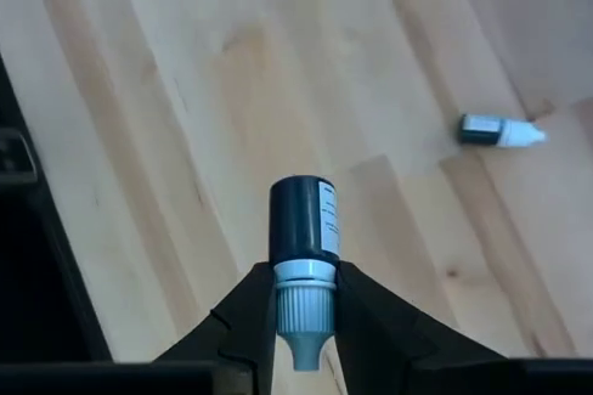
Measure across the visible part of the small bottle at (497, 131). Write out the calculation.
Real size ~ 5.0 cm
Endpoints: (460, 128), (546, 136)
Size in the image = sqrt((546 - 460)**2 + (136 - 128)**2) = 86 px
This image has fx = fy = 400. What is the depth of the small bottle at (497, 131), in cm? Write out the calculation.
Distance from the camera = focal length * real size / size in the image = 400 * 5.0 / 86 = 23.3 cm
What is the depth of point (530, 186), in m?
0.248
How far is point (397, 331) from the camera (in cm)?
6.6
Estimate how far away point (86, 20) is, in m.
0.333
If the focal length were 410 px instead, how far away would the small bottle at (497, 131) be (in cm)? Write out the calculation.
Distance from the camera = focal length * real size / size in the image = 410 * 5.0 / 86 = 23.8 cm
